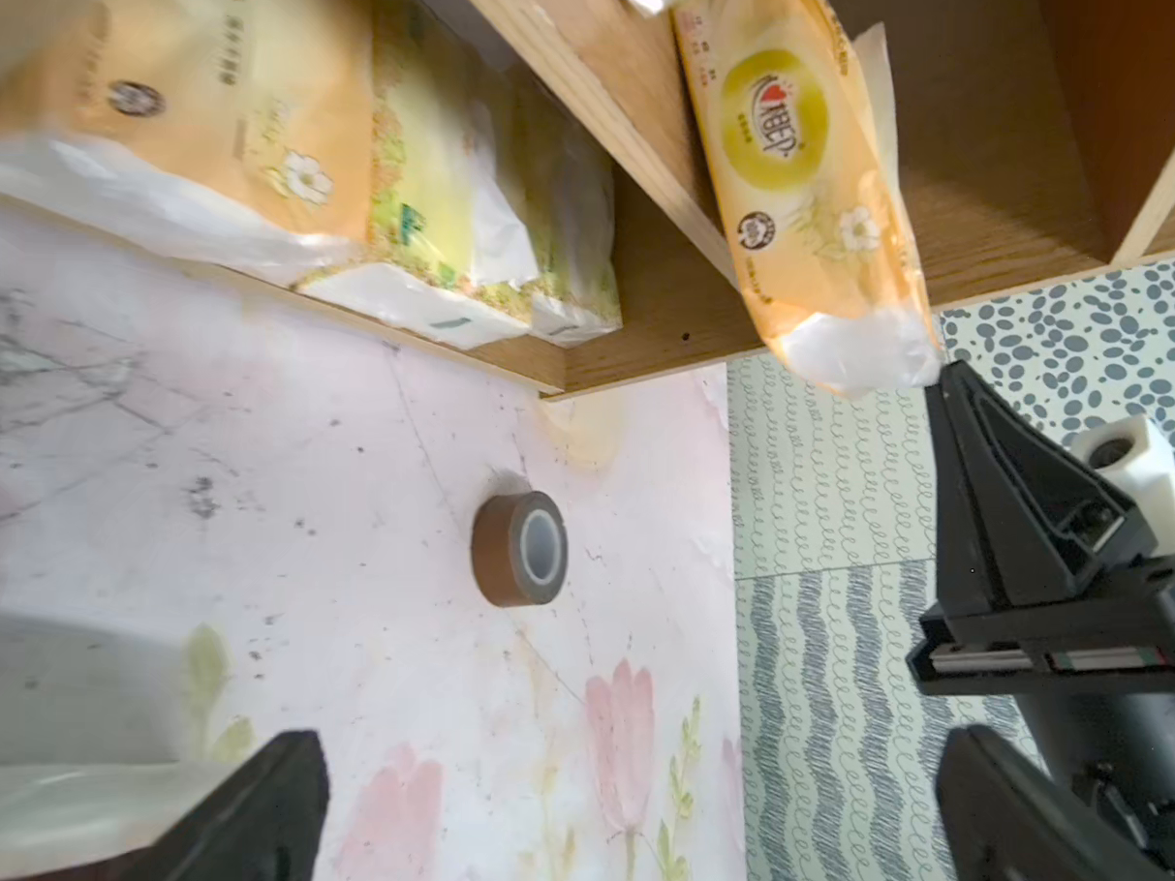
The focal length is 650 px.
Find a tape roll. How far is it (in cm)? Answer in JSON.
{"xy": [519, 534], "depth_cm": 34.1}
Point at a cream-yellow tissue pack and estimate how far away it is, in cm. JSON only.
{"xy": [790, 90], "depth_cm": 19.1}
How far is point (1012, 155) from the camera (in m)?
0.324
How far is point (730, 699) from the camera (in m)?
0.640
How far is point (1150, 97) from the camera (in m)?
0.222
